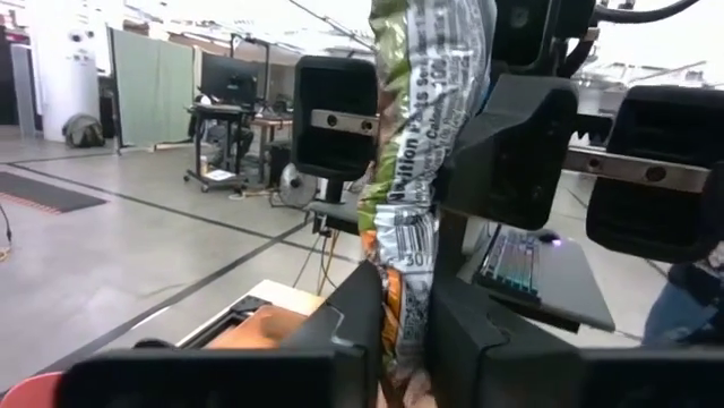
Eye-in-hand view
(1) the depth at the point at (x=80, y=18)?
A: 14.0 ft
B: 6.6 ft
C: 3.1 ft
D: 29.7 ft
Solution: A: 14.0 ft
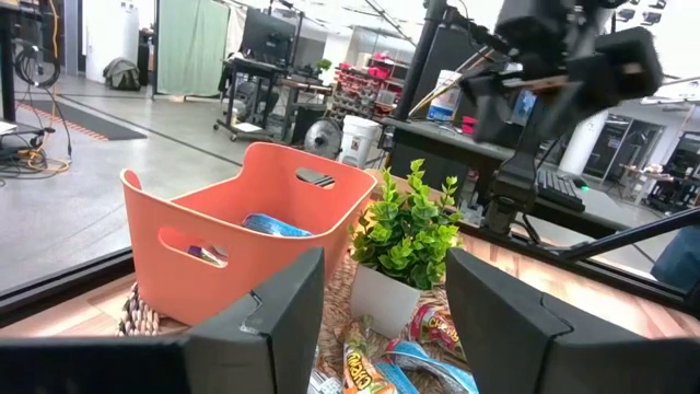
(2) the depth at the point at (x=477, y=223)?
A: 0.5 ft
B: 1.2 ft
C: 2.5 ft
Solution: C: 2.5 ft
